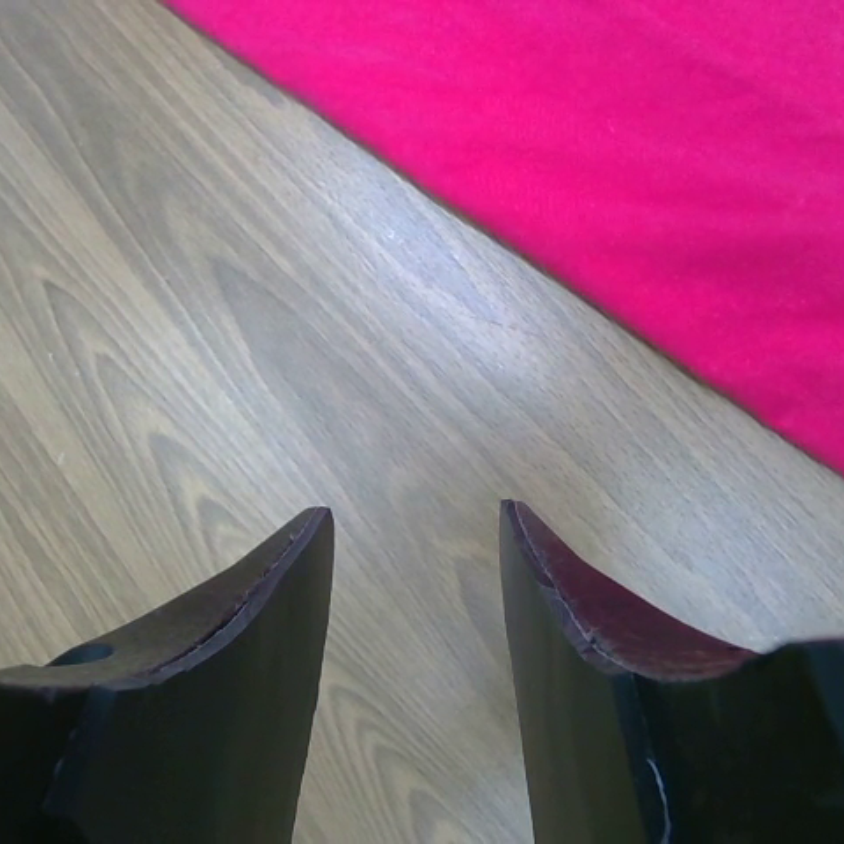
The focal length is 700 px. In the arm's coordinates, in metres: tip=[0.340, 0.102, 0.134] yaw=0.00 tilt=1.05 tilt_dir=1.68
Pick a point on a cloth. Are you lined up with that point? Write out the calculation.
Cloth: at (756, 176)
Where the gripper would land if it went straight down: (484, 526)
Offset right in the image ~ 0.100 m
Offset up in the image ~ 0.117 m
Image right, in the arm's axes = (cos(yaw), sin(yaw)) = (cos(0.00), sin(0.00)) = (1.000, 0.000)
Image up, in the arm's axes = (-sin(yaw), cos(yaw)) = (0.000, 1.000)
Move = offset right * image right + offset up * image up = 0.100 * (1.000, 0.000) + 0.117 * (0.000, 1.000) = (0.100, 0.117) m
New position = tip + move = (0.340, 0.102) + (0.100, 0.117) = (0.440, 0.219) m
Distance to move = sqrt(0.100**2 + 0.117**2) = 0.154 m
Lined up (within 0.02 m)? 0.154 >= 0.02, so no
